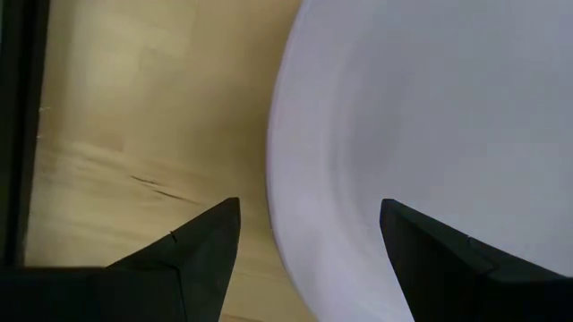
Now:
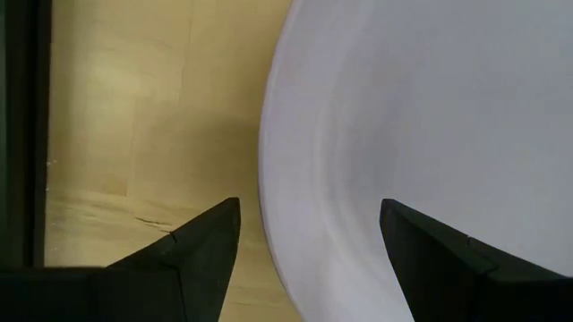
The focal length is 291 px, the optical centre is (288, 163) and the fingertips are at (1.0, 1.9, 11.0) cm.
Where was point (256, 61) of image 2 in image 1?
[268, 31]
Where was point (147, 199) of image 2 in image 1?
[144, 157]
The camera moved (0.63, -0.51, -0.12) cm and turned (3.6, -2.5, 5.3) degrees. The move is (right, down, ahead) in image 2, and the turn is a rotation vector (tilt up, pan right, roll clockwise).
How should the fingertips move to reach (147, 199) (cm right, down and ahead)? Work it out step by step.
Same point in image 1: (144, 157)
Lens distortion: small
Corrected for the turn = (144, 157) rotated by (-3.6, 2.5, -5.3) degrees = (160, 188)
Shift in x = 160 - 147 = 13 px
Pixels from centre = 160 - 288 = -128 px
Depth = (focal length * move right - pixels from centre * move ahead) / shift = (291 * 0.63 - (-128) * (-0.12)) / 13 = (183.33 - 15.36) / 13 = 167.97 / 13 = 12.9 cm
Right of the camera = (x - centre x) * depth / focal length = (147 - 288) * 12.9 / 291 = -6.3 cm
Down from the camera = (y - centre y) * depth / focal length = (199 - 163) * 12.9 / 291 = 1.6 cm
From the fingertips = (right, down, depth) - fingertips = (-6.3, 1.6, 12.9) - (1.0, 1.9, 11.0) = (-7.3, -0.3, 1.9) cm
Between the fingers? no
